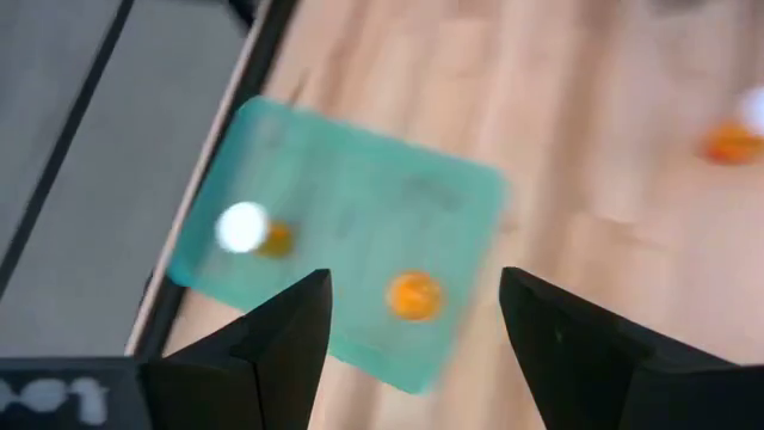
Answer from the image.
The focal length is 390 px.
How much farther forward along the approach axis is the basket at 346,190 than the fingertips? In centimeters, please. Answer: 29.4 centimeters
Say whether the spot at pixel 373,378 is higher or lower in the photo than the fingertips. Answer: lower
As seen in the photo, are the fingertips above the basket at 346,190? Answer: no
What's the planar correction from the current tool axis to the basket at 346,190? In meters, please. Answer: left 0.051 meters, then down 0.055 meters
